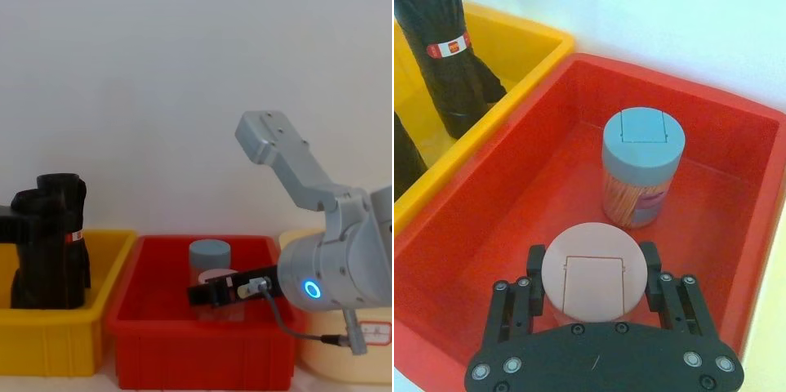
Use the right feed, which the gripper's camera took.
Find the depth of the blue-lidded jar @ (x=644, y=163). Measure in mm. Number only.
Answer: 182
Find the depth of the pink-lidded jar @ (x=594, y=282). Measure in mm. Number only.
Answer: 146
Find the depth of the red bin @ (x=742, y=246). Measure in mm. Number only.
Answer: 170
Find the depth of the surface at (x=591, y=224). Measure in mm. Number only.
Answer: 162
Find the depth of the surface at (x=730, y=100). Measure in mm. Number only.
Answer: 235
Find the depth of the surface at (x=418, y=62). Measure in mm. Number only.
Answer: 239
